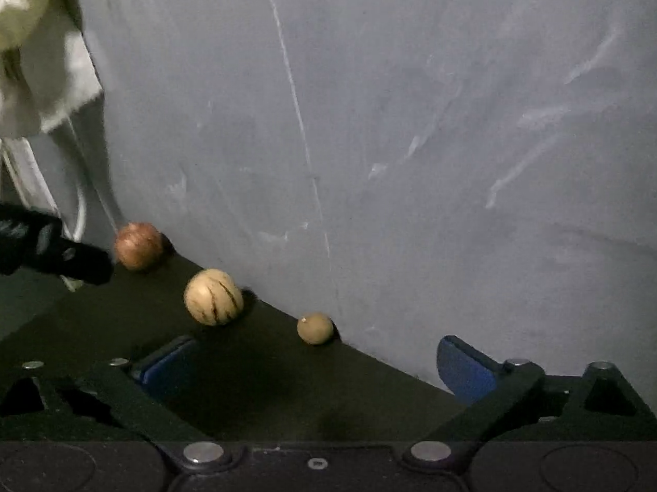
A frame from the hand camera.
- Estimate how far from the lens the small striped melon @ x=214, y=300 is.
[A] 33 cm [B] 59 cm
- A
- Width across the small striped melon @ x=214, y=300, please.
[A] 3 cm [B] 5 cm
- B
